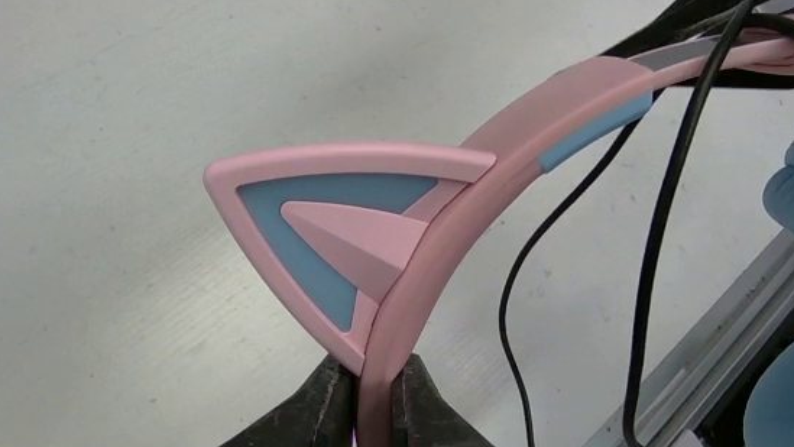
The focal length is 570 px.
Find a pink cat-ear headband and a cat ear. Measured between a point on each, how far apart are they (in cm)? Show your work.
Pink cat-ear headband: at (357, 230), depth ≈ 11.0 cm
Cat ear: at (329, 220), depth ≈ 10.8 cm
Offset in the image plane ≈ 0.6 cm
Depth offset = 11.0 - 10.8 = 0.2 cm
Total distance = √(offset in the image plane² + depth offset²) = √(0.6² + 0.2²) = 0.6 cm
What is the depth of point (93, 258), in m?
0.314
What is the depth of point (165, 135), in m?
0.335
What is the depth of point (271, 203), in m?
0.106
